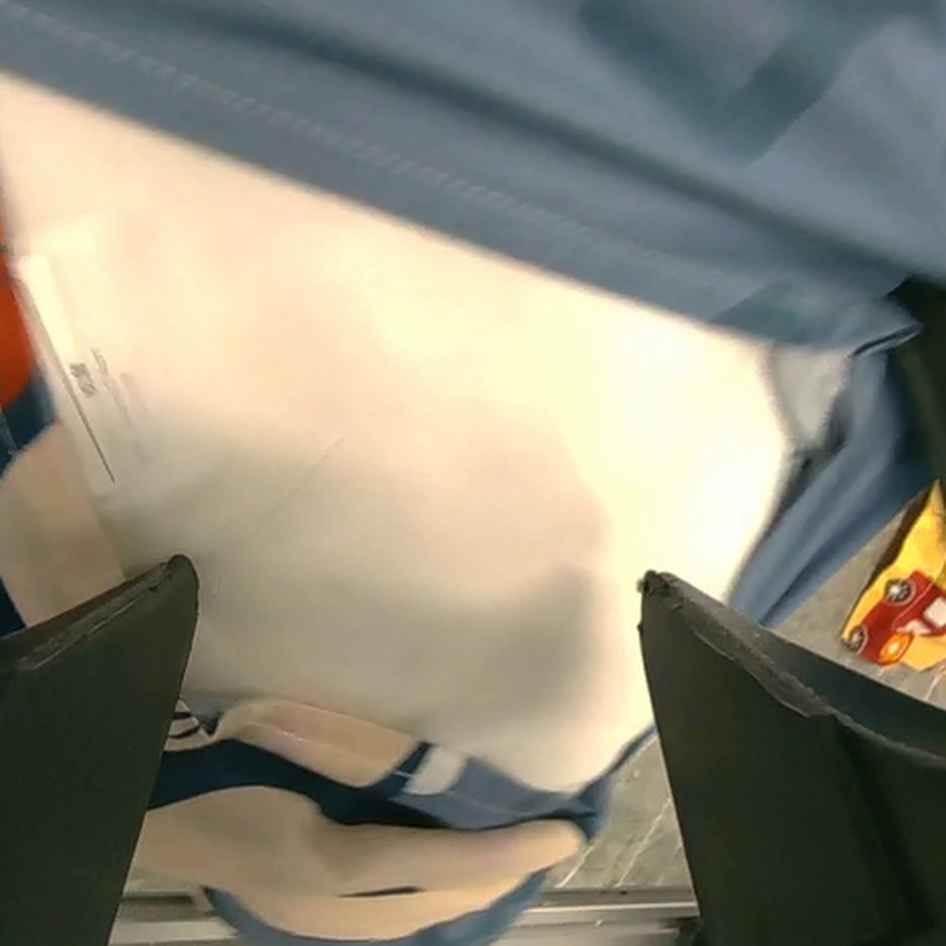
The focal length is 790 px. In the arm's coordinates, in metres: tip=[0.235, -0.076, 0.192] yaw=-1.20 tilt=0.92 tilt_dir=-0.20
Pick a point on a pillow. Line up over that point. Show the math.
Pillow: pixel (412, 444)
Spot straight below the gripper: (395, 574)
Offset right in the picture ≈ 0.001 m
Offset up in the picture ≈ 0.025 m
Picture right, in the arm's axes = (cos(yaw), sin(yaw)) = (cos(-1.20), sin(-1.20)) = (0.362, -0.932)
Picture up, in the arm's axes = (-sin(yaw), cos(yaw)) = (0.932, 0.362)
Move = offset right × picture right + offset up × picture up = 0.001 × (0.362, -0.932) + 0.025 × (0.932, 0.362) = (0.024, 0.008) m
Target = tip + move = (0.235, -0.076) + (0.024, 0.008) = (0.259, -0.068) m
Distance to move = √(0.024² + 0.008²) = 0.025 m
Lined up before the move (within 0.02 m)? 0.025 ≥ 0.02, so no
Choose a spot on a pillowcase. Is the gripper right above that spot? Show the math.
Pillowcase: pixel (612, 122)
Spot straight below the gripper: (395, 574)
Offset right in the picture ≈ 0.028 m
Offset up in the picture ≈ 0.083 m
Picture right, in the arm's axes = (cos(yaw), sin(yaw)) = (cos(-1.20), sin(-1.20)) = (0.362, -0.932)
Picture up, in the arm's axes = (-sin(yaw), cos(yaw)) = (0.932, 0.362)
Move = offset right × picture right + offset up × picture up = 0.028 × (0.362, -0.932) + 0.083 × (0.932, 0.362) = (0.087, 0.004) m
Target = tip + move = (0.235, -0.076) + (0.087, 0.004) = (0.322, -0.072) m
Distance to move = √(0.087² + 0.004²) = 0.087 m
Lined up (within 0.02 m)? 0.087 ≥ 0.02, so no
